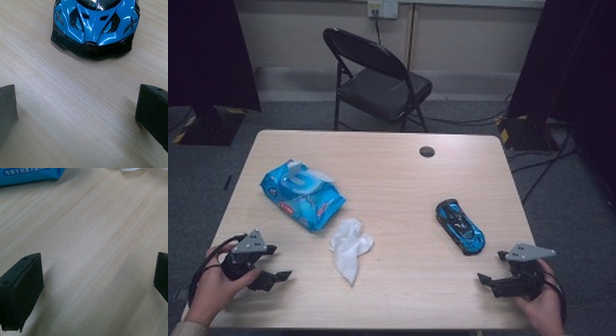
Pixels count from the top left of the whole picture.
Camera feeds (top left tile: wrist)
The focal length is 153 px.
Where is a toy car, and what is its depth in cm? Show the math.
Pixel: (96, 26)
Opposite edges: (52, 29), (135, 29)
Span in the image = 135 - 52 = 83 px
Physical span ≈ 6.5 cm
Depth = focal length × physical span / span in the image = 153 × 6.5 / 83 = 12.0 cm
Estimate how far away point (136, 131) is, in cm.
9.8
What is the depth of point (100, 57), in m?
0.119
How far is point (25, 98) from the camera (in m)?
0.109
